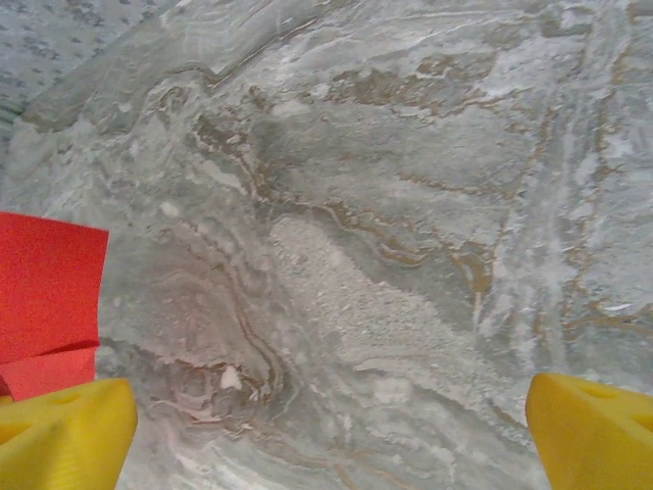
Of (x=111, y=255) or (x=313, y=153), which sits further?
(x=111, y=255)

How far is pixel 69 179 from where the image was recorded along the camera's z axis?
0.517 m

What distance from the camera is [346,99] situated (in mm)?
297

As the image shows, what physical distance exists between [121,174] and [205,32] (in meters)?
0.180

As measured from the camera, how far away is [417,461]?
22.2 centimetres

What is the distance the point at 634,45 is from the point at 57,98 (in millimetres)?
693

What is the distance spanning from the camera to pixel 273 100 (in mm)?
337

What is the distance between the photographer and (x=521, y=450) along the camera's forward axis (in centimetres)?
19.6

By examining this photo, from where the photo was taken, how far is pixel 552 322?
0.655 feet

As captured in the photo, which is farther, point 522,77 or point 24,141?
point 24,141

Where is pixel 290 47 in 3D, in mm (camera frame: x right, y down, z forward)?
(-32, -169, 339)

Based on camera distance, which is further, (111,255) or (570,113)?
(111,255)

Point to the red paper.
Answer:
[46, 291]

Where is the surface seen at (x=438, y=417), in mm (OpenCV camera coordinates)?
(61, 95, 220)

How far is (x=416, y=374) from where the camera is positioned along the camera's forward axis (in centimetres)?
23.1

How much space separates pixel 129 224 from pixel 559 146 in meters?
0.397

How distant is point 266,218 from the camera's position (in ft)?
1.039

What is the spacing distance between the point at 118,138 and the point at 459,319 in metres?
0.437
